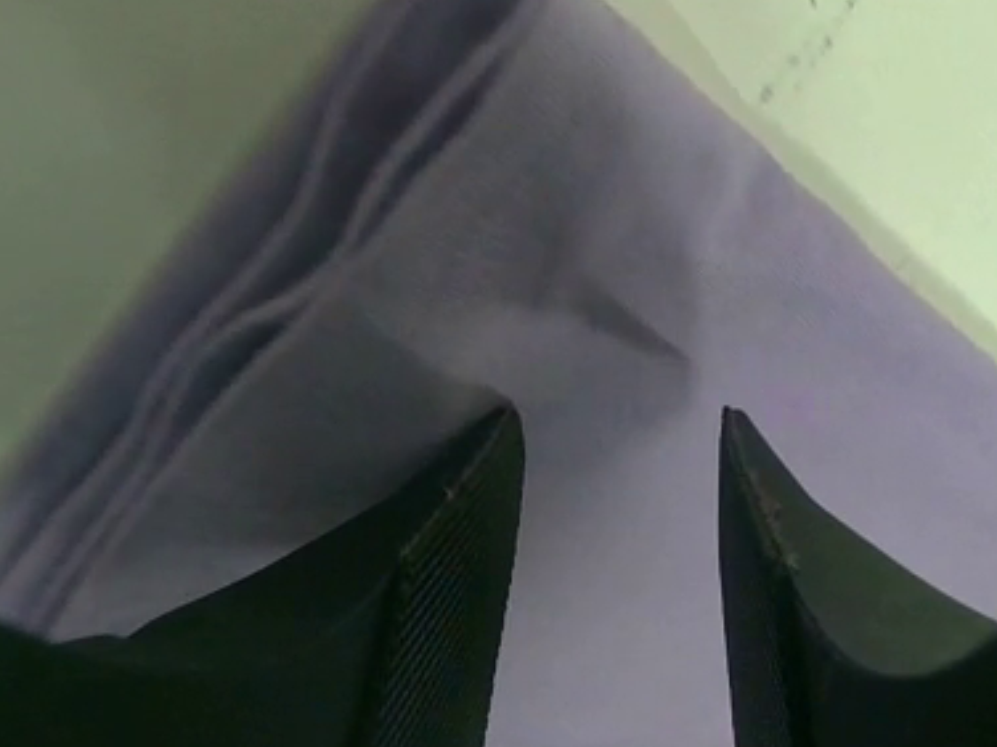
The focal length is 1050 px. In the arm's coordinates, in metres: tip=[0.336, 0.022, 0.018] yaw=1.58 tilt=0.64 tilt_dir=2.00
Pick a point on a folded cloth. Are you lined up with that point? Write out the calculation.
Folded cloth: at (603, 234)
Spot straight below the gripper: (576, 386)
Offset right in the picture ~ 0.005 m
Offset up in the picture ~ 0.025 m
Picture right, in the arm's axes = (cos(yaw), sin(yaw)) = (cos(1.58), sin(1.58)) = (-0.009, 1.000)
Picture up, in the arm's axes = (-sin(yaw), cos(yaw)) = (-1.000, -0.009)
Move = offset right * picture right + offset up * picture up = 0.005 * (-0.009, 1.000) + 0.025 * (-1.000, -0.009) = (-0.025, 0.005) m
New position = tip + move = (0.336, 0.022) + (-0.025, 0.005) = (0.311, 0.027) m
Length of the move = sqrt((-0.025)**2 + 0.005**2) = 0.025 m
Lined up (within 0.02 m)? 0.025 >= 0.02, so no
